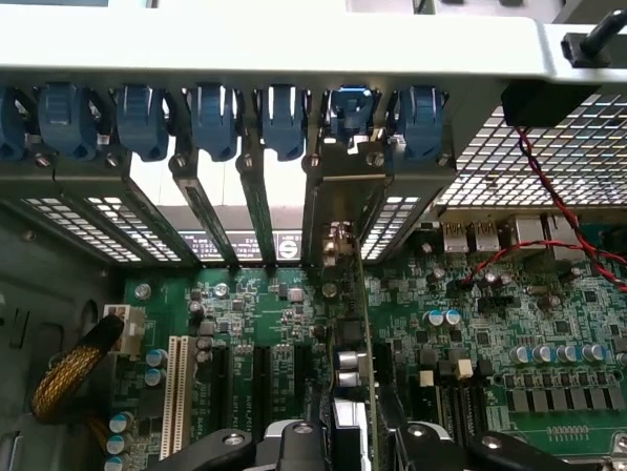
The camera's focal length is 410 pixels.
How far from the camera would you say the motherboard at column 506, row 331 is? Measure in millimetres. Roughly 223 millimetres.
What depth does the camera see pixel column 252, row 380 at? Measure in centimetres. Roughly 20.9 centimetres.
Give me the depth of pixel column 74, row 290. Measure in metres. Roughly 0.187 metres.
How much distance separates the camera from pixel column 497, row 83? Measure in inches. Roughly 4.5 inches.
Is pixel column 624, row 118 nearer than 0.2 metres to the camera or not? Yes.
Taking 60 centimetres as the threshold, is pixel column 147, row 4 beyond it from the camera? No.
